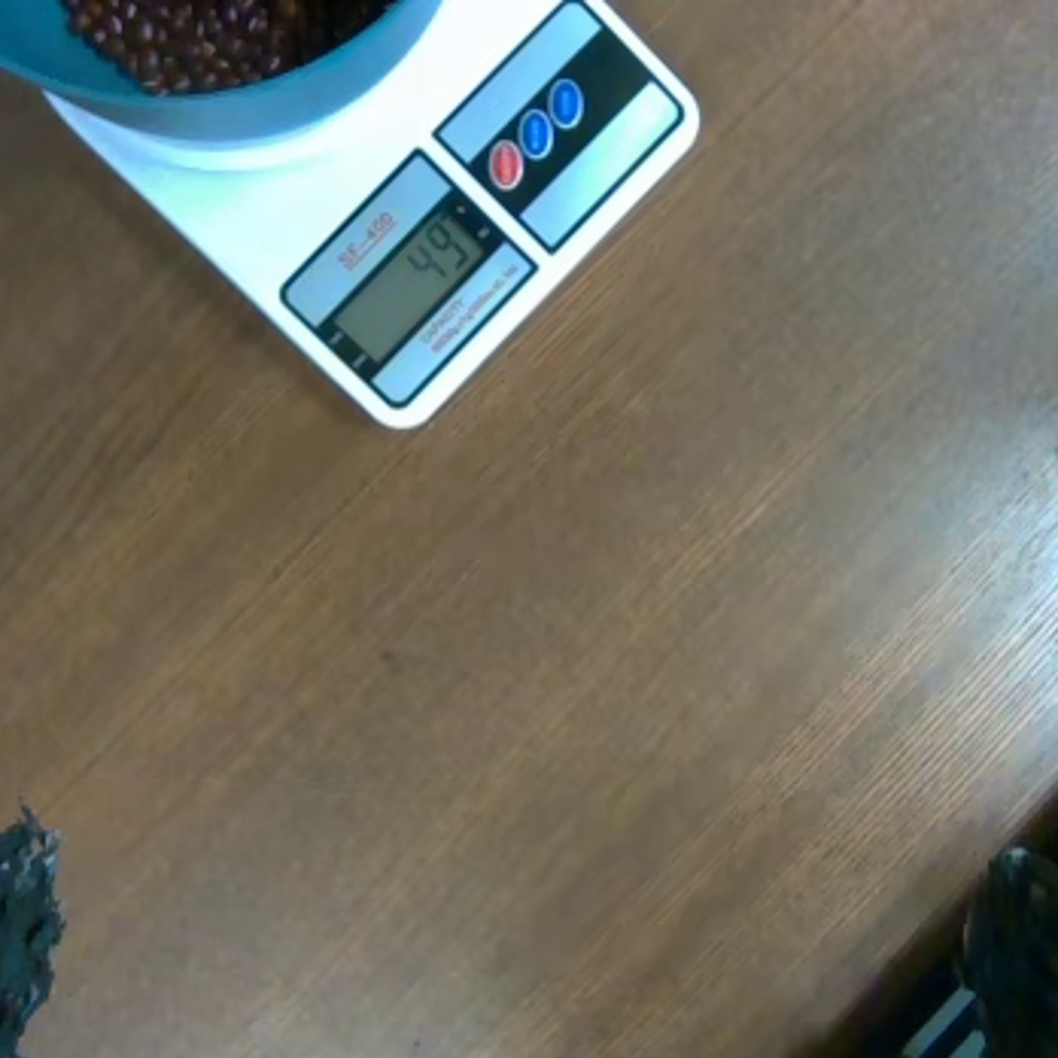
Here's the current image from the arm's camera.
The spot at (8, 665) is 0 centimetres above the table.
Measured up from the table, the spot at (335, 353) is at 2 centimetres.
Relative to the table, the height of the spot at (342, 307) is 2 centimetres.
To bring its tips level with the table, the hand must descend 25 centimetres.
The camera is 34 centimetres above the table.
